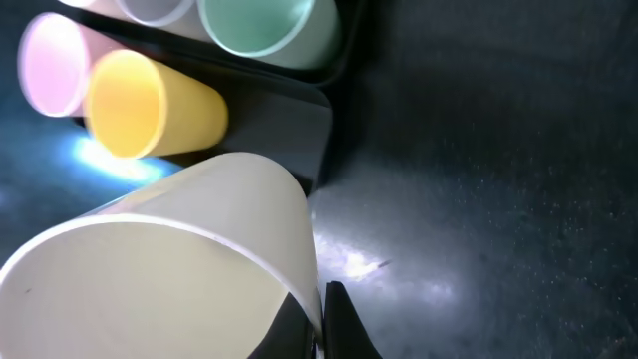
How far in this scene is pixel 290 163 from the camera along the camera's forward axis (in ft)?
0.863

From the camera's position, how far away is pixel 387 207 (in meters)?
0.243

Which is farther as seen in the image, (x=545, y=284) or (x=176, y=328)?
(x=545, y=284)

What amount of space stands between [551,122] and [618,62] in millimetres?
44

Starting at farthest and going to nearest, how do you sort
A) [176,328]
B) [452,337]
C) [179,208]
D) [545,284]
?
[452,337], [545,284], [176,328], [179,208]

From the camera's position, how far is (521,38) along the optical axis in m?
0.201

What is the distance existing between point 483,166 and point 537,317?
0.108m

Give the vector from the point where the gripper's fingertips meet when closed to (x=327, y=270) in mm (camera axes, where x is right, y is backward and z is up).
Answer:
(8, -168, -37)

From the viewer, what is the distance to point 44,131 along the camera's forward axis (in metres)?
0.367

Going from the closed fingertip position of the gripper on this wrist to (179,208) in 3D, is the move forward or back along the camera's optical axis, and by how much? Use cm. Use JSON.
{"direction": "back", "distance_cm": 2.4}

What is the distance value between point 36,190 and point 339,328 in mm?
455

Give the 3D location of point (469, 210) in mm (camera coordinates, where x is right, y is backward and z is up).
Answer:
(104, -224, -19)

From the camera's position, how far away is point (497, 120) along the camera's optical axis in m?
0.211

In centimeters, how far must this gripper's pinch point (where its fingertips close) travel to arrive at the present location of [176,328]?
5.2

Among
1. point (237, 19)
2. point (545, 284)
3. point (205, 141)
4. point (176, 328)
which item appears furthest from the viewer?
point (205, 141)

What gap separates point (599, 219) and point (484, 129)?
0.087m

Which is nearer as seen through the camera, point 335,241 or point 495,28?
point 495,28

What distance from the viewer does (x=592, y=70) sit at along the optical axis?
0.191 metres

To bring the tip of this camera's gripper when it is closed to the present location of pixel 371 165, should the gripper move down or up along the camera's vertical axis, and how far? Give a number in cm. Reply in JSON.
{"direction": "up", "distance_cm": 4.8}

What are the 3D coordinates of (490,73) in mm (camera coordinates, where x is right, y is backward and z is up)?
(112, -210, 71)

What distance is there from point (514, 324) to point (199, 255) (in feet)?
0.708

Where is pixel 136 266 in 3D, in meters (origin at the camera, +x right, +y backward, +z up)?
(-0.063, -0.113, -0.029)

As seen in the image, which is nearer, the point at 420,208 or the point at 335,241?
the point at 420,208

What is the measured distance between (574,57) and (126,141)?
29.5 cm

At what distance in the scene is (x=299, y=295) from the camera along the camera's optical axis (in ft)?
0.244

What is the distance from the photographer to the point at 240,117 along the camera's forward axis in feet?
0.906

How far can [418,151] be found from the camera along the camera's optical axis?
231 millimetres
